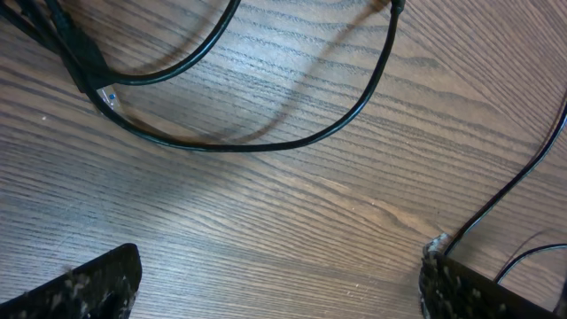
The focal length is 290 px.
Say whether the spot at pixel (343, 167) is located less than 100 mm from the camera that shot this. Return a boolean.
False
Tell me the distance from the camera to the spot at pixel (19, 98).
Looks like 143 mm.
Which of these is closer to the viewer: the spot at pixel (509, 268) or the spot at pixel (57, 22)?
The spot at pixel (57, 22) is closer to the camera.
